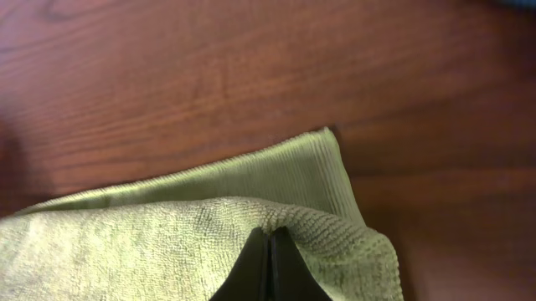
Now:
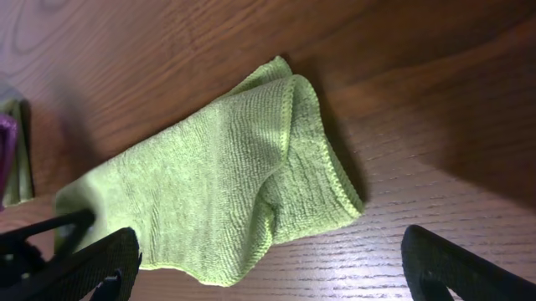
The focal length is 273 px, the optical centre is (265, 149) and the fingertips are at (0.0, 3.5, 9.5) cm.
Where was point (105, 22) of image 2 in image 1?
[120, 46]
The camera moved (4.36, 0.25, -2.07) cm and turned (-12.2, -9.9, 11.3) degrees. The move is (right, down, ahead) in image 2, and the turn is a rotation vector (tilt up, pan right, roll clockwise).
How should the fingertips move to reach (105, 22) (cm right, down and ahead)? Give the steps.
In image 1: (120, 46)
Lens distortion: small
Corrected for the turn = (120, 46) rotated by (12.2, 9.9, -11.3) degrees = (143, 13)
Shift in x = 143 − 105 = 38 px
Pixels from centre = 143 − 265 = -122 px
Depth = (focal length × move right − pixels from centre × move ahead) ÷ shift = (273 × 4.36 − (-122) × (-2.07)) ÷ 38 = (1190.28 − 252.54) ÷ 38 = 937.74 ÷ 38 = 24.7 cm
Right of the camera ≈ -14.6 cm
Down from the camera ≈ -11.7 cm
Offset = (right, down, depth) − fingertips = (-14.6, -11.7, 24.7) − (0.0, 3.5, 9.5) = (-14.6, -15.2, 15.2) cm
Between the fingers? no
